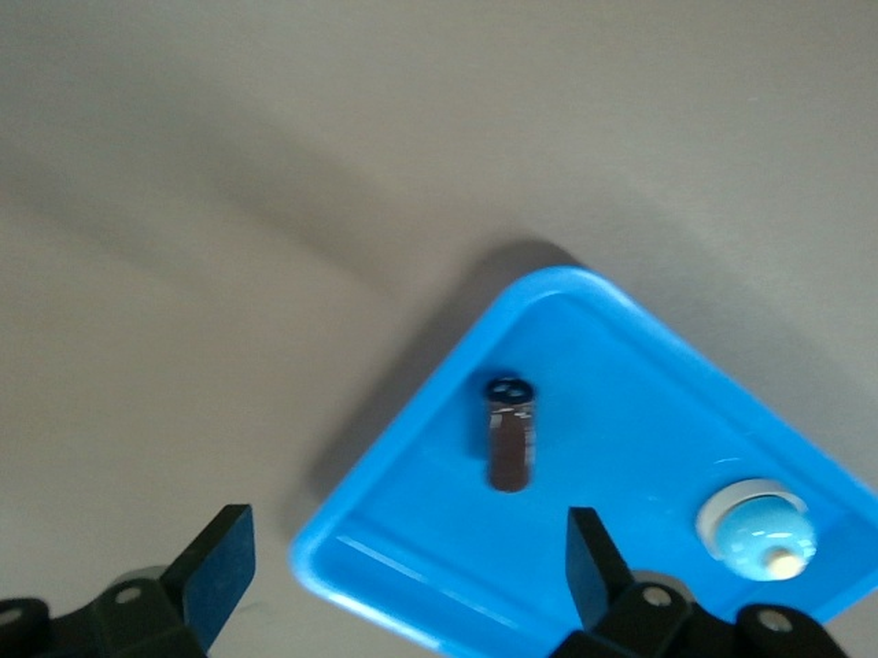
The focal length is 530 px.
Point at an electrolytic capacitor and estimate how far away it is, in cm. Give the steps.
Position in the image: (511, 396)
Endpoints: (510, 377), (510, 491)
Apparent size = 491 - 377 = 114 px
Real size ~ 6.6 cm
Distance from the camera = focal length * real size / apparent size = 530 * 6.6 / 114 = 30.7 cm
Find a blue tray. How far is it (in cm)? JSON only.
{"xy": [449, 561], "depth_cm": 36.6}
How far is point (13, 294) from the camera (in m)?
0.281
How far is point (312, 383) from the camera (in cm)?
30.8
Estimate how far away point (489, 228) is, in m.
0.273
